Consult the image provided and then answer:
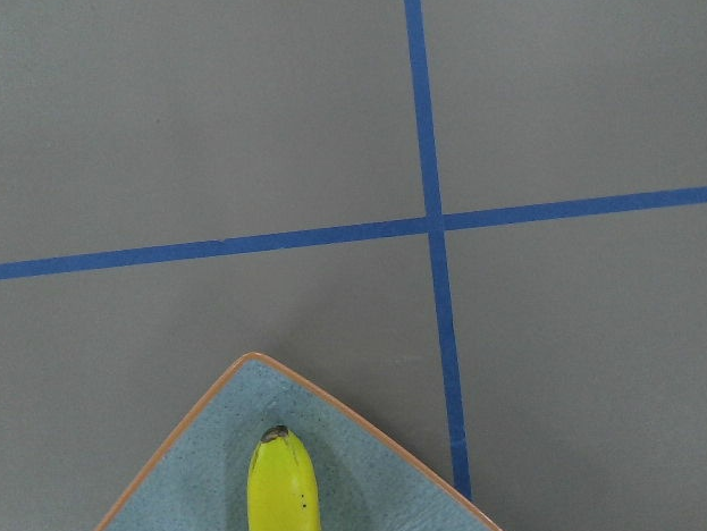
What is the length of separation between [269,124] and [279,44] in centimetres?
5.0

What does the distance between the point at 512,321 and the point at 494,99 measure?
0.14 metres

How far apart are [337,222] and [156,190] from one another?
117mm

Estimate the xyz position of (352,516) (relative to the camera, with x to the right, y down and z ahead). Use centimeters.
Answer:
(-0.1, 14.4, 30.0)

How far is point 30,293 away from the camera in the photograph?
33.7 cm

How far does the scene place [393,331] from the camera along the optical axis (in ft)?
1.09

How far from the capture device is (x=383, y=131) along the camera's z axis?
329 millimetres

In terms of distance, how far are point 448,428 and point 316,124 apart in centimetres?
20.9

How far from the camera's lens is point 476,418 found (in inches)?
13.15

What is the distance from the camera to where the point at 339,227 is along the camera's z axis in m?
0.33

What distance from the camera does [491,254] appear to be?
33.1cm

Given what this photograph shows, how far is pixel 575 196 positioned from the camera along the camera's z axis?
1.078 feet

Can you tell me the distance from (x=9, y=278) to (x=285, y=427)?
8.30 inches

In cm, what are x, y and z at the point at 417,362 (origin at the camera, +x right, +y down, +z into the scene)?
(4.0, 6.2, 33.3)

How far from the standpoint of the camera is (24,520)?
1.120 feet

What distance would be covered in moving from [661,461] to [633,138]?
20.4 cm

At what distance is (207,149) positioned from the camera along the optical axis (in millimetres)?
332

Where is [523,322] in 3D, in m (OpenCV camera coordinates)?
(0.107, 0.036, 0.332)
